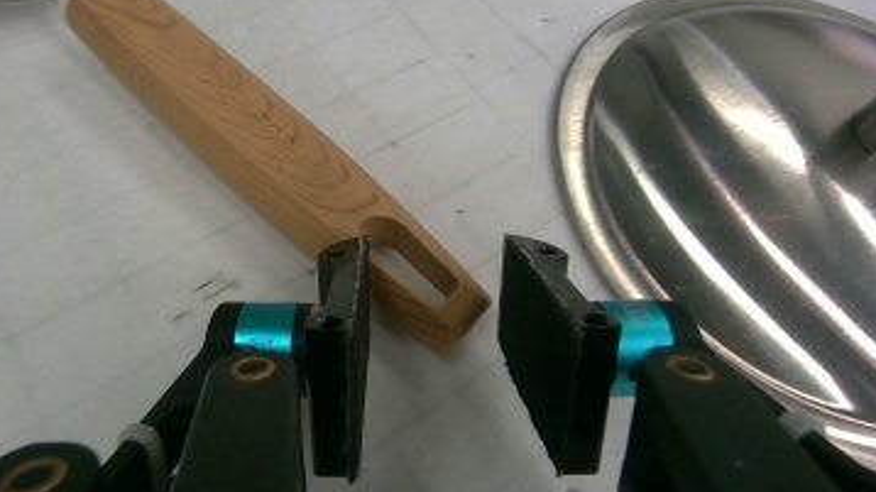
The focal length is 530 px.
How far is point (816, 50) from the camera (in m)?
0.153
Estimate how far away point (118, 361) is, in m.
0.106
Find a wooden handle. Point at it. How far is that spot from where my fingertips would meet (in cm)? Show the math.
Where the fingertips would meet: at (422, 302), depth ≈ 11.2 cm
Wooden handle: at (255, 126), depth ≈ 11.4 cm
Forward = object depth − fingertip depth = 11.4 − 11.2 = 0.2 cm
Right of the fingertips ≈ -3.6 cm
Down from the fingertips ≈ -3.8 cm
Distance = √(forward² + right² + down²) = √(0.2² + (-3.6)² + (-3.8)²) = 5.2 cm
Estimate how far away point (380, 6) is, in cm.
15.9
